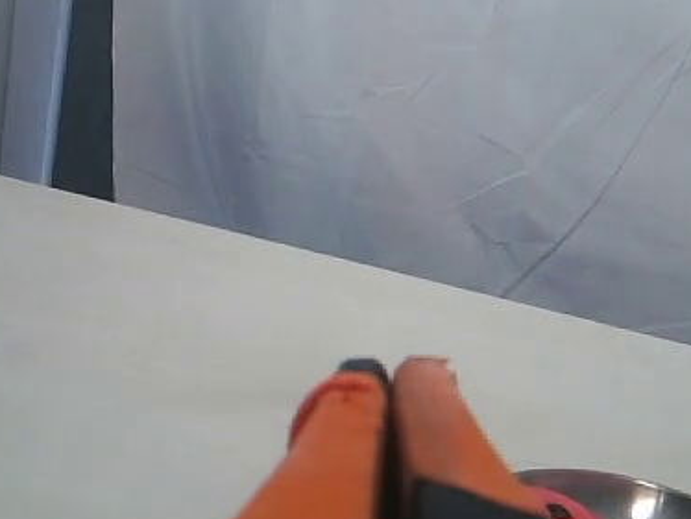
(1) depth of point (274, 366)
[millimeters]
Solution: About 562 mm from the camera.
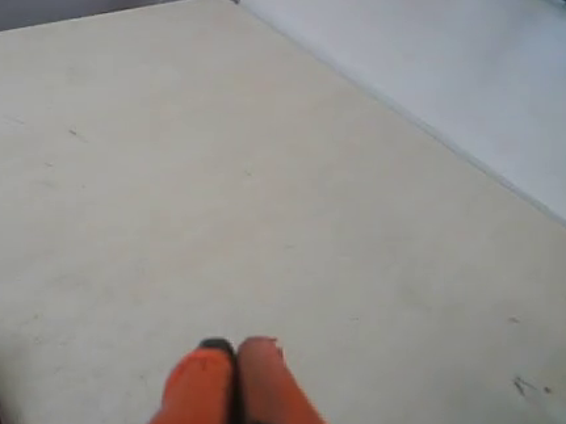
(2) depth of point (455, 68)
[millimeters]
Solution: About 1138 mm from the camera.
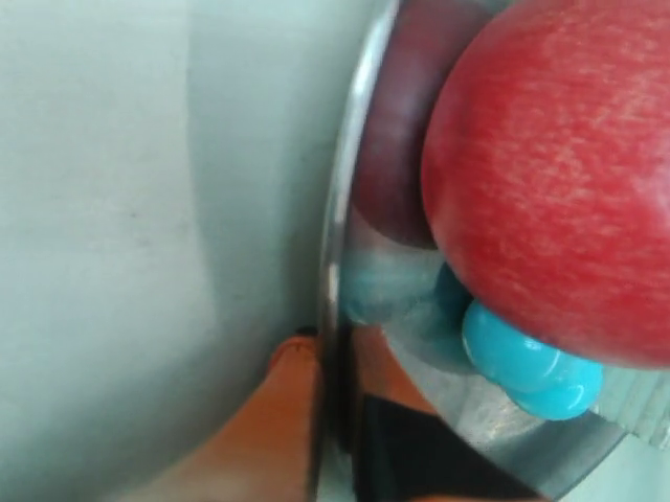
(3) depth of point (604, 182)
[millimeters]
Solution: About 84 mm from the camera.
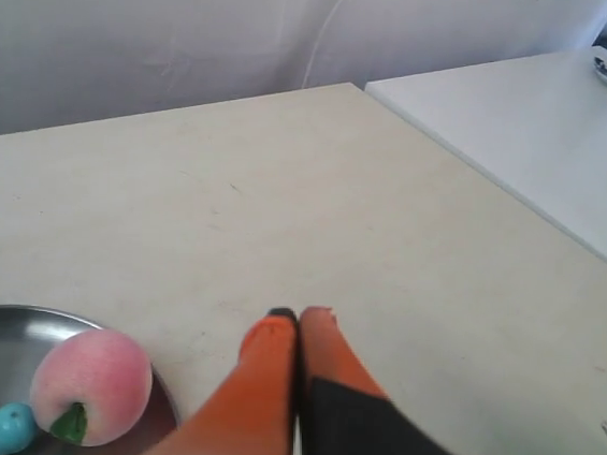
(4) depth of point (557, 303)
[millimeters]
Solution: About 720 mm from the camera.
